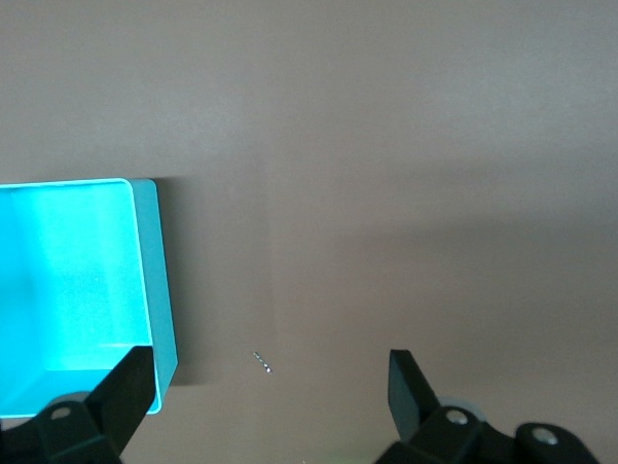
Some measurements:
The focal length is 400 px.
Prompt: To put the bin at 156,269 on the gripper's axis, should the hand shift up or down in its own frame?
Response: down

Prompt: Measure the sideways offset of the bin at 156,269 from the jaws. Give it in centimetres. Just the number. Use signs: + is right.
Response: -19.0

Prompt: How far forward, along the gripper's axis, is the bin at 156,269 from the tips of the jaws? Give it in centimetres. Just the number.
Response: 40.0

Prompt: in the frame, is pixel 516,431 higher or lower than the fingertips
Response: lower

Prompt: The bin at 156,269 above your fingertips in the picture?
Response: yes

